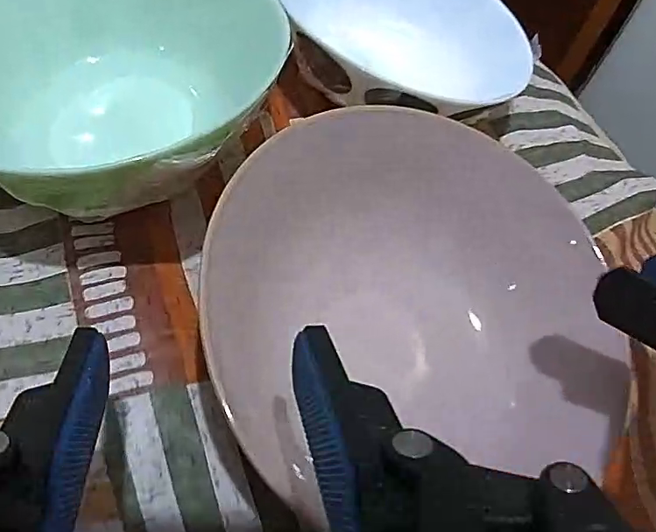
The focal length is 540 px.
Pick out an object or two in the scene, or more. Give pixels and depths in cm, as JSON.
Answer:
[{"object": "mint-green bowl", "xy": [99, 85], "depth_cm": 21.1}, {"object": "pale pink bowl", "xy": [414, 304], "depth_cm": 21.1}]

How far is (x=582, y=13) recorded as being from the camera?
1.630 metres

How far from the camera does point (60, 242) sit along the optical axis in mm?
176

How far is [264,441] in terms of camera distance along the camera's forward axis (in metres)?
0.129

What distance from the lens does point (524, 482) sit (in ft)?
0.270

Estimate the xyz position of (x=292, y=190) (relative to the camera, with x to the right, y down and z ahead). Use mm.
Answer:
(-11, -24, 171)

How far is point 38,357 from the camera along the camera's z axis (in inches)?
6.11

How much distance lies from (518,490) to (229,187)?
0.369 ft

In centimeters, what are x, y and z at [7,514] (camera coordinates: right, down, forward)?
(-4.3, 3.8, 6.1)

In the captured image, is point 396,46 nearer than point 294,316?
No

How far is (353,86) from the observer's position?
0.225m

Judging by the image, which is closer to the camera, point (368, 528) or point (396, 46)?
point (368, 528)

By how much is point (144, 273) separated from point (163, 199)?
2.7 centimetres

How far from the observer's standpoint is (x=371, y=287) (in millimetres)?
205

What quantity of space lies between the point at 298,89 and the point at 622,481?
0.252 m

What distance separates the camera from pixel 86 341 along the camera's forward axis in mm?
104

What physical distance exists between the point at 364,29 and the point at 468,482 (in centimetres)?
27.3

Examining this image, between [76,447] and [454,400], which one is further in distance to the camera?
[454,400]
